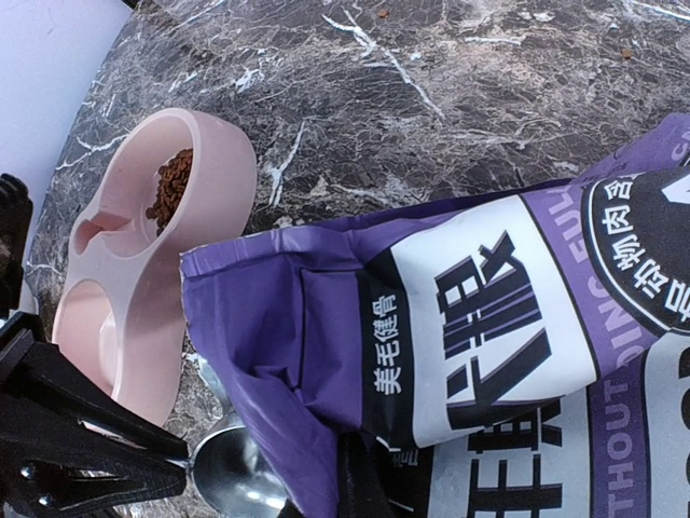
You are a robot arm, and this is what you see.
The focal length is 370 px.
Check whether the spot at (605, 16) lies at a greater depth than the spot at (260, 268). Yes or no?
yes
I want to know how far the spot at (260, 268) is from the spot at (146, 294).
16.8 cm
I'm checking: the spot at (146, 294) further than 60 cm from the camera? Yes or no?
no
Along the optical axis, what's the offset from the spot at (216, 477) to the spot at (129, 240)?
15.3 cm
